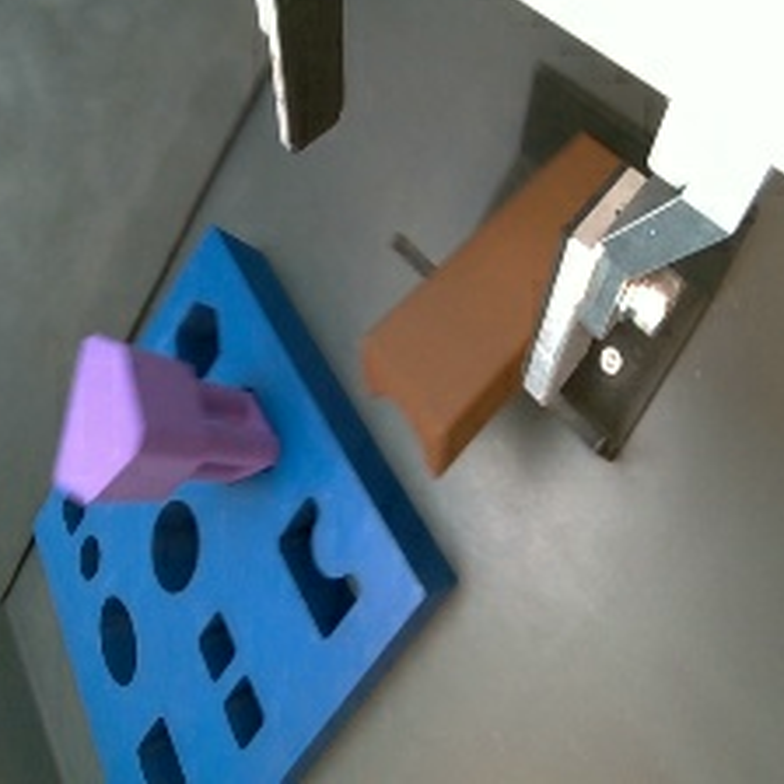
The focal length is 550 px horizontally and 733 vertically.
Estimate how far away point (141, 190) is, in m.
0.428
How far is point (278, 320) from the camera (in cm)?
35.1
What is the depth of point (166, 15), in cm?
40.1
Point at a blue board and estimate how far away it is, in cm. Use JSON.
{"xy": [211, 631], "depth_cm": 33.4}
